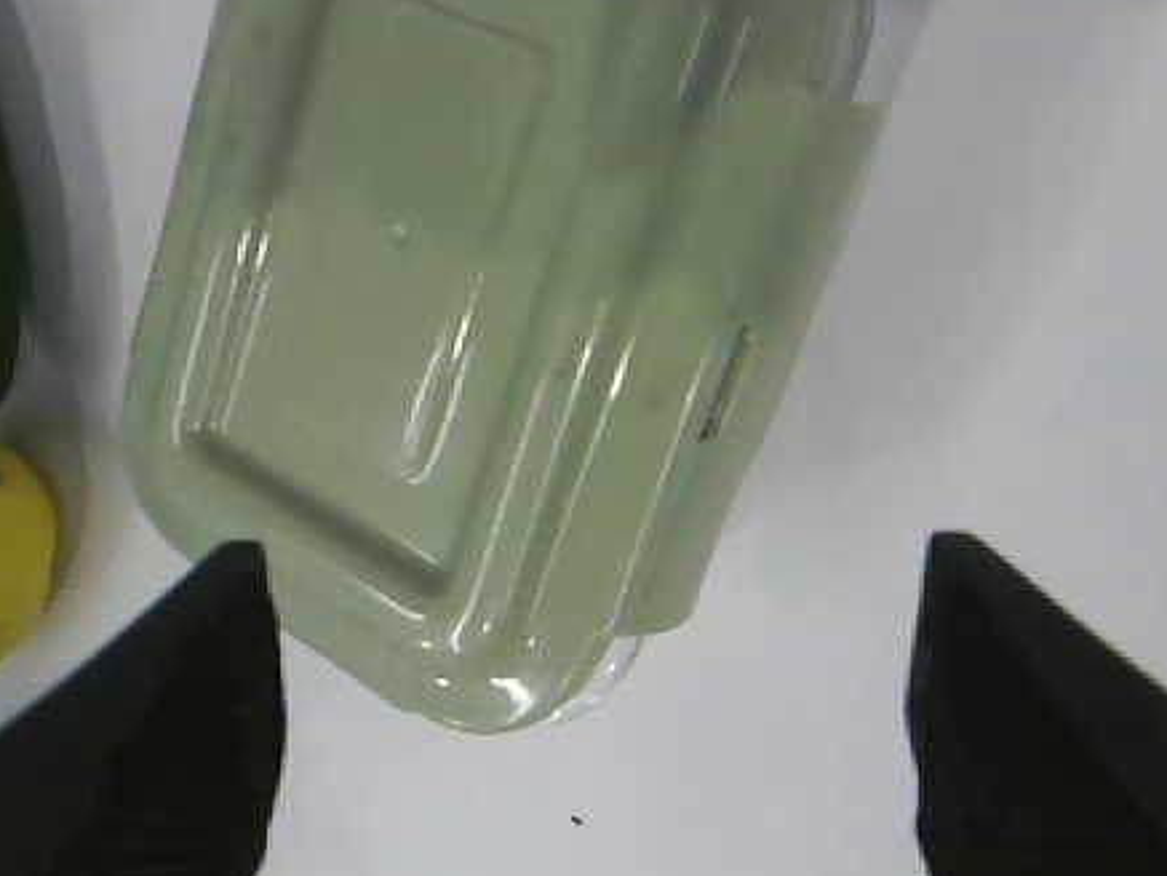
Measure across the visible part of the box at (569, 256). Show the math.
Real size ≈ 10.5 cm
Endpoints: (181, 147), (808, 324)
Size in the image = √((808 − 181)² + (324 − 147)²) = 652 px
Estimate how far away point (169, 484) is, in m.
0.219
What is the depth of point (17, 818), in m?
0.077
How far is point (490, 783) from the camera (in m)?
0.269
